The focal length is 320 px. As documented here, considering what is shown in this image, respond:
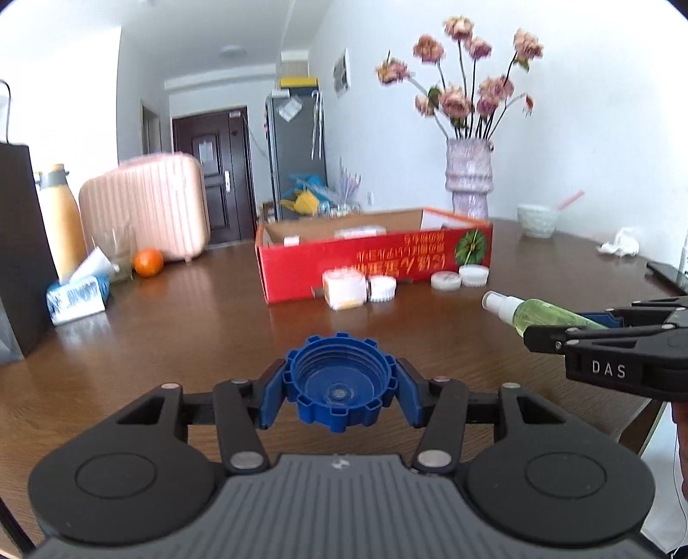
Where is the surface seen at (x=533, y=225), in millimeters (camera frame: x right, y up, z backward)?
(439, 142, -632)

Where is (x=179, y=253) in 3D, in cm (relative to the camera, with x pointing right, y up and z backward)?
(-34.6, 7.3, -62.4)

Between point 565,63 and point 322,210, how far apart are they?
2101 mm

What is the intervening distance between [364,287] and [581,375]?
25.0 cm

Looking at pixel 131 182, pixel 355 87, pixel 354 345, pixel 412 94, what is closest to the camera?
pixel 354 345

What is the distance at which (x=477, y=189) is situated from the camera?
2.449ft

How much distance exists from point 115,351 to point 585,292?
0.568 metres

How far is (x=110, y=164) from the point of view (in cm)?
206.7

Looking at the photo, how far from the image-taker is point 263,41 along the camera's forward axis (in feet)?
9.302

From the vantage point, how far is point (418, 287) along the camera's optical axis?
1.300ft

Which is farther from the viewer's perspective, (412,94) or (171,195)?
(412,94)

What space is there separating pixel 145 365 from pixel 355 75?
2301 mm

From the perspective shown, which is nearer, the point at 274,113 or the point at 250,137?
the point at 274,113

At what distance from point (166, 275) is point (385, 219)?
1.415 feet

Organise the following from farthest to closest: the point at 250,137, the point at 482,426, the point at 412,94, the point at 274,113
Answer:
the point at 250,137
the point at 274,113
the point at 412,94
the point at 482,426

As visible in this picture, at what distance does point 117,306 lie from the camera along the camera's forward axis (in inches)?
15.91

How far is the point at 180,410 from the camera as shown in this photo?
79 mm

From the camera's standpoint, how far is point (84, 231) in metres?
0.530

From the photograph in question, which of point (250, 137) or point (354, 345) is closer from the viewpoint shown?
point (354, 345)

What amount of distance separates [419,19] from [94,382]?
162.6 cm

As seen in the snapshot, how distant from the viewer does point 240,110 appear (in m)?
4.126

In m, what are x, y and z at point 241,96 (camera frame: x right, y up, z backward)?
(-1.494, 2.846, -4.029)

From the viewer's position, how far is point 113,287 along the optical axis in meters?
0.499
